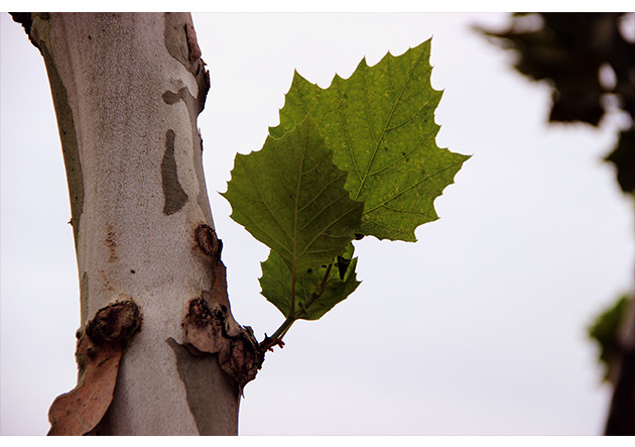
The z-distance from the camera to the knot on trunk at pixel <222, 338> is 0.528 metres.
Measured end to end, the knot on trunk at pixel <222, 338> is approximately 0.060 metres.
